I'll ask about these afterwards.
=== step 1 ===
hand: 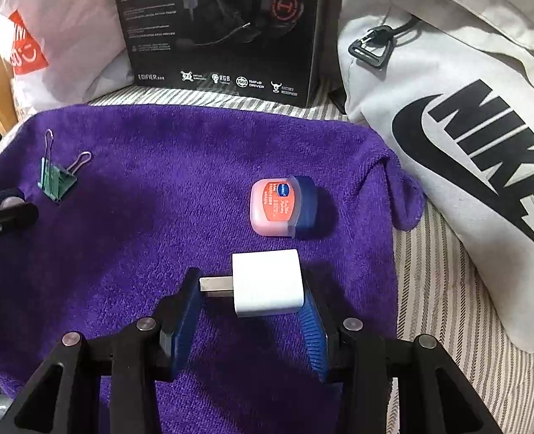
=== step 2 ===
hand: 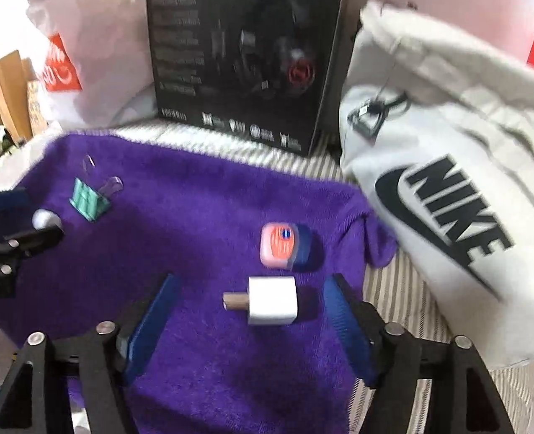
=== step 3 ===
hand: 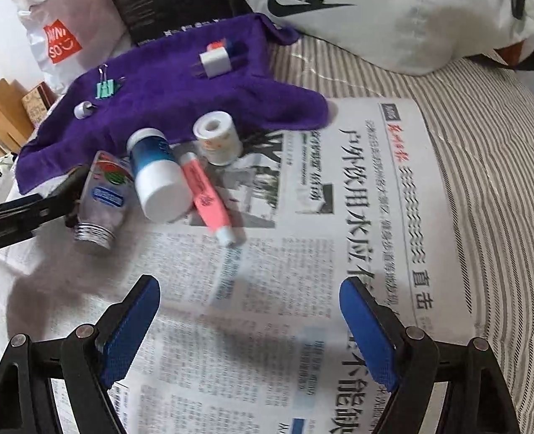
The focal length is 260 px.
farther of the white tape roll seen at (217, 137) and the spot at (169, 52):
spot at (169, 52)
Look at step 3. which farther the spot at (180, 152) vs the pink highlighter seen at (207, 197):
spot at (180, 152)
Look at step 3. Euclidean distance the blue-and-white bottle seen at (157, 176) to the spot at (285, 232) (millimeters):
88
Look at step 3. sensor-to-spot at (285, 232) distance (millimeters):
154
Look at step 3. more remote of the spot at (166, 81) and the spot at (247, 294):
spot at (166, 81)
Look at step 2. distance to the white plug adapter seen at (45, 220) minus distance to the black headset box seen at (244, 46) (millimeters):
-46
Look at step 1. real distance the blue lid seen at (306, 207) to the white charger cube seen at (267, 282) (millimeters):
47
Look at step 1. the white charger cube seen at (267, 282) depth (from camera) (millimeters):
101
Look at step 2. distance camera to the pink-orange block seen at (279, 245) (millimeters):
179
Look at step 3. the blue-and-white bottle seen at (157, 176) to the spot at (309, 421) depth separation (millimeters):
52
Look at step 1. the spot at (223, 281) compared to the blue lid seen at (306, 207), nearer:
spot at (223, 281)
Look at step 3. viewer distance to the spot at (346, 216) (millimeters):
152
